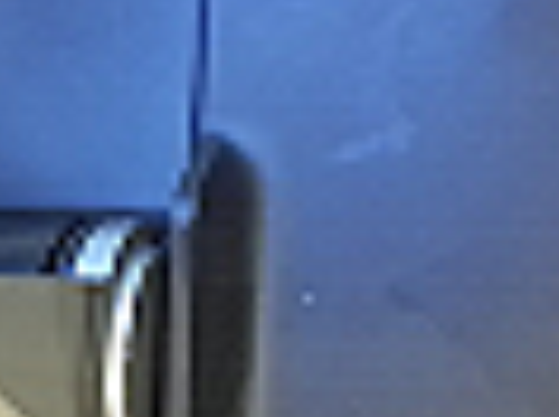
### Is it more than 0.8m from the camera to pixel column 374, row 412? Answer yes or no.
No

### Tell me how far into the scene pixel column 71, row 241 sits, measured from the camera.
0.344m or so.

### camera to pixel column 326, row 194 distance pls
0.402m.

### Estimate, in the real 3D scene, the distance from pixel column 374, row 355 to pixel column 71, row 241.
Close to 0.142m.

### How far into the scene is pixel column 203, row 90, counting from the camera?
Pixel column 203, row 90 sits about 0.432m away.

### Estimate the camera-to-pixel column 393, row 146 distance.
Roughly 0.405m.

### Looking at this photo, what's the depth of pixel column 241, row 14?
Around 0.433m.

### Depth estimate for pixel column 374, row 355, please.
It's roughly 0.384m from the lens.

